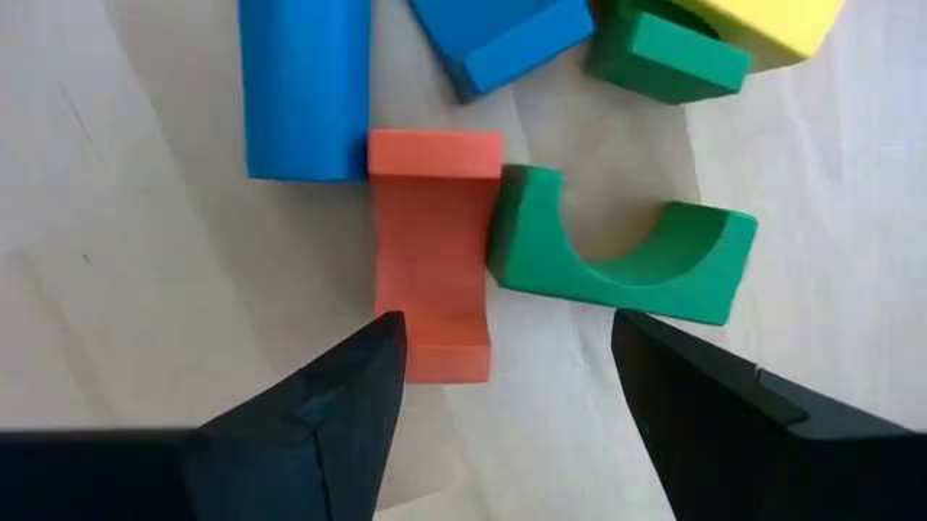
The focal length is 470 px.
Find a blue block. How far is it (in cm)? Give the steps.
Location: (304, 35)
Opposite edges: (244, 91), (368, 91)
Span in pixels = 368 - 244 = 124 px
True span ≈ 2.7 cm
Depth = focal length × true span / span in pixels = 470 × 2.7 / 124 = 10.2 cm
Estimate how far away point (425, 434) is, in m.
0.149
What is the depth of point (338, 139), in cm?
10.3
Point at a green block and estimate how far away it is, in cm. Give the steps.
Location: (664, 58)
Opposite edges: (603, 29), (743, 80)
Span in pixels = √((743 - 603)² + (80 - 29)²) = 149 px
True span ≈ 3.4 cm
Depth = focal length × true span / span in pixels = 470 × 3.4 / 149 = 10.7 cm
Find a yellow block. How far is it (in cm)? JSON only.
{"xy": [777, 28], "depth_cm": 10.3}
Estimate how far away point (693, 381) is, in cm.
7.5
